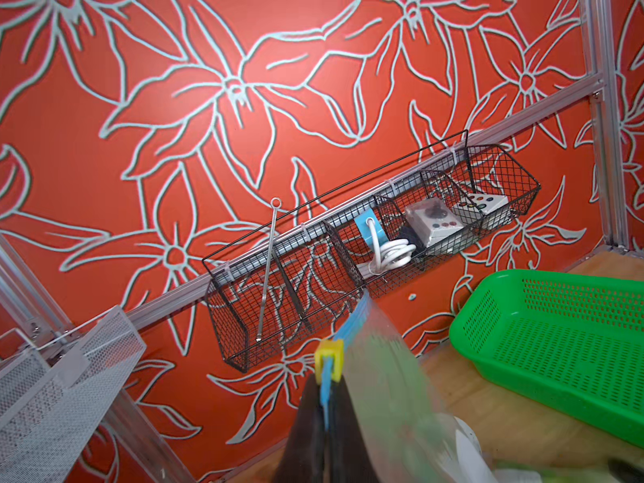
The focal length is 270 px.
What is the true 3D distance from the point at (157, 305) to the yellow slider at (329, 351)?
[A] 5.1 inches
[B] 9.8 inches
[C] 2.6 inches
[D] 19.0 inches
[D]
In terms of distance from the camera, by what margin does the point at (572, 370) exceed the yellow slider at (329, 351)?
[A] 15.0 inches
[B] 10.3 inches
[A]
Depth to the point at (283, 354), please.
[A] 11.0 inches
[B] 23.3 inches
[B]
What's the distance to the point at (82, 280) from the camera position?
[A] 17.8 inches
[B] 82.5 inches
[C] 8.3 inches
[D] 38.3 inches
[A]
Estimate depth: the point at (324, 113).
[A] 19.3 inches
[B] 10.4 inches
[A]
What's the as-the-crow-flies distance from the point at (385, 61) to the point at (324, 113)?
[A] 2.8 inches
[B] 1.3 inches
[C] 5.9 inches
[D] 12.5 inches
[C]
